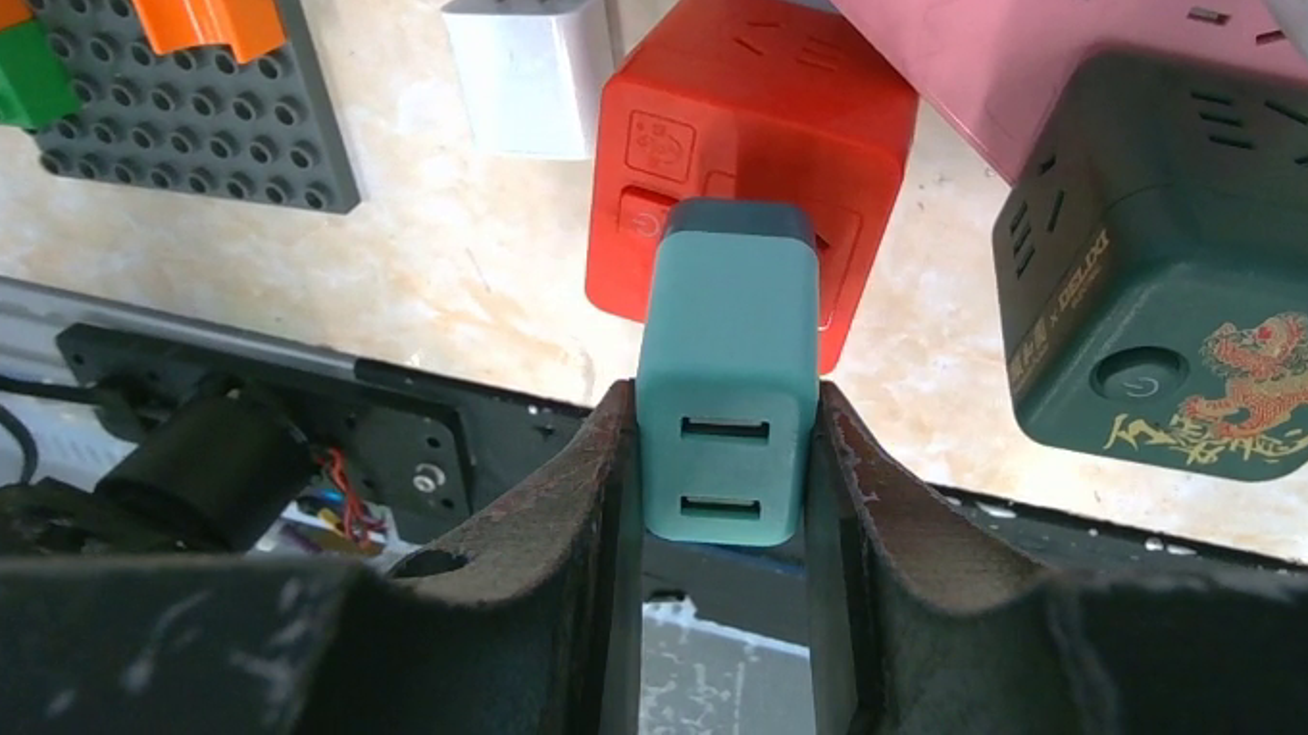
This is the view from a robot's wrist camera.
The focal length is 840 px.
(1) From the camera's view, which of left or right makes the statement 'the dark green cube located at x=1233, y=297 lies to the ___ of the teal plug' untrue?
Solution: left
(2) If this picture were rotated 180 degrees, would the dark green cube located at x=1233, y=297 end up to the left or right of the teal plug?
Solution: left
